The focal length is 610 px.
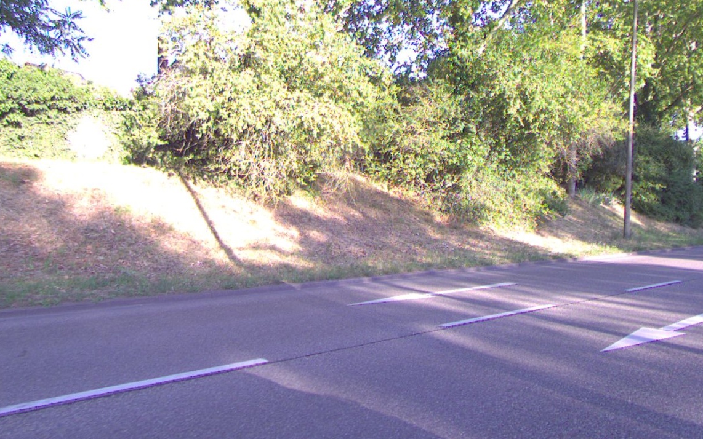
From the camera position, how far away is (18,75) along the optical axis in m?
17.2

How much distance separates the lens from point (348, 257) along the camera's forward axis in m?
14.6

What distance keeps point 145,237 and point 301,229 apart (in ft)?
14.8

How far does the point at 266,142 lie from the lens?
15.7 metres

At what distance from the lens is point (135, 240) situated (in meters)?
12.5

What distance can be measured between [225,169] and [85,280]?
908 cm

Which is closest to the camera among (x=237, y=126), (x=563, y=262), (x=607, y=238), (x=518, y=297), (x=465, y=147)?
(x=518, y=297)

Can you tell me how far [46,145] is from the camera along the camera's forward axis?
18.5 m

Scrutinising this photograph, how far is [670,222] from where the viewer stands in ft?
117

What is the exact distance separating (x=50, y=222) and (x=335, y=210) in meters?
8.40

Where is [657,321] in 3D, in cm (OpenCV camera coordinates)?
(403, 130, 879)

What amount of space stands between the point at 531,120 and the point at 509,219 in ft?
12.1

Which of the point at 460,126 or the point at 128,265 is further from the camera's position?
the point at 460,126

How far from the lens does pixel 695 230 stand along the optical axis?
34.7 meters

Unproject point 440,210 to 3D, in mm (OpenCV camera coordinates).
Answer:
(3018, -316, 21790)

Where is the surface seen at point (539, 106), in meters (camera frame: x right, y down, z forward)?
(6.30, -3.73, 21.68)

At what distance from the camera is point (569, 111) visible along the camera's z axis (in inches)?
863

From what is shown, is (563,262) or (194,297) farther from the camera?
(563,262)

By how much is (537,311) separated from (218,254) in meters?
6.54

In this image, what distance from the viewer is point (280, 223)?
15836 mm

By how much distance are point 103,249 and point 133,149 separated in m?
10.1

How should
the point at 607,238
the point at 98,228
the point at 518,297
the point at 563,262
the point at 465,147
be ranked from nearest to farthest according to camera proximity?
the point at 518,297
the point at 98,228
the point at 563,262
the point at 465,147
the point at 607,238

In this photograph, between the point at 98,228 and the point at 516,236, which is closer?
the point at 98,228
